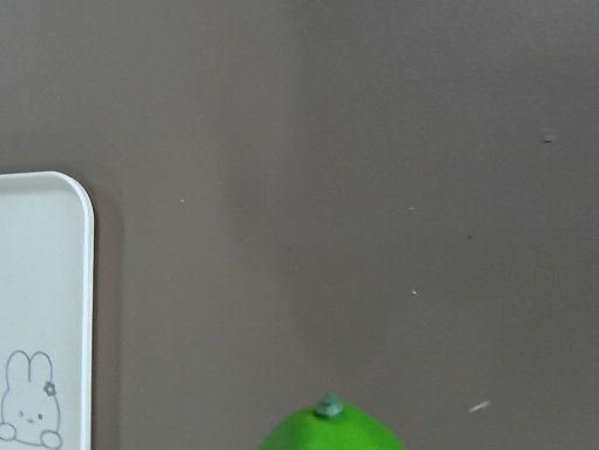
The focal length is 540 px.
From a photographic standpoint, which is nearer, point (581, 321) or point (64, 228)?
point (581, 321)

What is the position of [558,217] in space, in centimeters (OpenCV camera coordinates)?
(12.3, -0.3, 26.2)

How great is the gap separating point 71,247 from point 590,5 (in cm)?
33.1

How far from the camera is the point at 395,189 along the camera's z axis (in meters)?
0.289

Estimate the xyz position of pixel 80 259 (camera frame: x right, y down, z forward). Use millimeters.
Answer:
(-146, 23, 358)

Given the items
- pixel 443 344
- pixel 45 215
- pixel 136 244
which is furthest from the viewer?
pixel 45 215

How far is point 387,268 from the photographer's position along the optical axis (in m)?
0.289

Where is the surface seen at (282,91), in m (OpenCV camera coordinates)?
(-0.010, -0.078, 0.313)

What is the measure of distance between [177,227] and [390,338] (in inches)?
5.66

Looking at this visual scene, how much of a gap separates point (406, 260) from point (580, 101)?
11.2 cm

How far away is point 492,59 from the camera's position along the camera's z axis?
0.274 m

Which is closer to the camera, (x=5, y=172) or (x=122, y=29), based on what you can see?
(x=122, y=29)

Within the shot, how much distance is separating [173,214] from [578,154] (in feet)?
0.738

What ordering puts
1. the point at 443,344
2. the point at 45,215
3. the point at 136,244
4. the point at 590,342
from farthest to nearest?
the point at 45,215, the point at 136,244, the point at 443,344, the point at 590,342

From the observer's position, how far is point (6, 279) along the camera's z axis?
38.0 centimetres

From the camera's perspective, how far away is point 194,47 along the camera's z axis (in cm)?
33.5

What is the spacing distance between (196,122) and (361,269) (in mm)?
136

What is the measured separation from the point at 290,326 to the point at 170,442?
0.108 meters

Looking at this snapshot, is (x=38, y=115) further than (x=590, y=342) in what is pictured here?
Yes

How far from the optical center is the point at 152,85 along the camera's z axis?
1.131 feet

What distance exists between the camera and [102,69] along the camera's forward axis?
359 mm

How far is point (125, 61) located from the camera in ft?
1.158

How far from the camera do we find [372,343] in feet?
0.952
